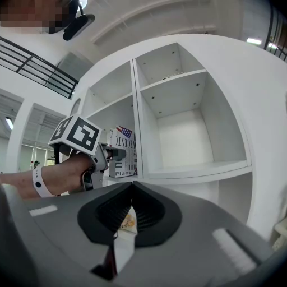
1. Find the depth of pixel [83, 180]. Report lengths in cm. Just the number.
13.6
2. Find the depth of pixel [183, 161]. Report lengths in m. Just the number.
0.408
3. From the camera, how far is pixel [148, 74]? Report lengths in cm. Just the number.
48.0
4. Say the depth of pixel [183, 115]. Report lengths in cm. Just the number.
44.6
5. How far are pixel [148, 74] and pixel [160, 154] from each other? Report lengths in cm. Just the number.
52.5
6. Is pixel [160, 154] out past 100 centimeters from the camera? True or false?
False
